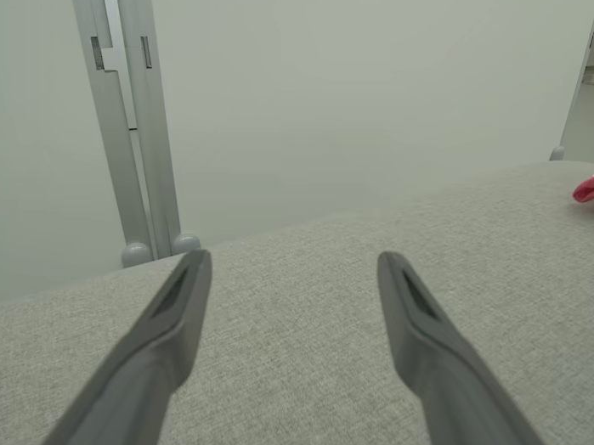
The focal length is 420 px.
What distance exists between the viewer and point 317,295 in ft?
0.787

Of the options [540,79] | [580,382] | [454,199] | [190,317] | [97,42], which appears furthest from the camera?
[540,79]

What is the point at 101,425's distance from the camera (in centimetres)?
5.9

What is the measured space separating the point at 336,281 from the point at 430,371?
175 mm

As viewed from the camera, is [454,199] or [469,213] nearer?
[469,213]

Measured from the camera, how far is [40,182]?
0.485 metres

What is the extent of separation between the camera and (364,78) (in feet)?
2.167

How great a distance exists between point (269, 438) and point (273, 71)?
51.8 cm

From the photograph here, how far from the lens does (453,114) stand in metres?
0.797

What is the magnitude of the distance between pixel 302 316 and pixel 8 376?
0.144m

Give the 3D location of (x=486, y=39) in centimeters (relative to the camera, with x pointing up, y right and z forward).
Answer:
(33.2, 34.4, 76.7)

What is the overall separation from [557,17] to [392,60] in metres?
0.432

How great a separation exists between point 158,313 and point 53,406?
125 millimetres

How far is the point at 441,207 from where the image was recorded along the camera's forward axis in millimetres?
375

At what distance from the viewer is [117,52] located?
0.479m

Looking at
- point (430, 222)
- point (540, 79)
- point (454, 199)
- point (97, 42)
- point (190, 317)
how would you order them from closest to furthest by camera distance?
point (190, 317) → point (430, 222) → point (454, 199) → point (97, 42) → point (540, 79)

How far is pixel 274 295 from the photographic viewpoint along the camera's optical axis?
0.240m

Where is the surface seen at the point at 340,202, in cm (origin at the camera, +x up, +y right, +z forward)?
(3.5, 7.7, 73.5)

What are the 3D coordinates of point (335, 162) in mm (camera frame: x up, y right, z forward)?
(100, 64, 695)

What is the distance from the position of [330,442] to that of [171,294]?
101 mm

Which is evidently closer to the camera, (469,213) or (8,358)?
(8,358)

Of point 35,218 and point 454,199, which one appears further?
point 35,218

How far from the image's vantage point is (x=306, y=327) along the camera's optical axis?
0.698 ft
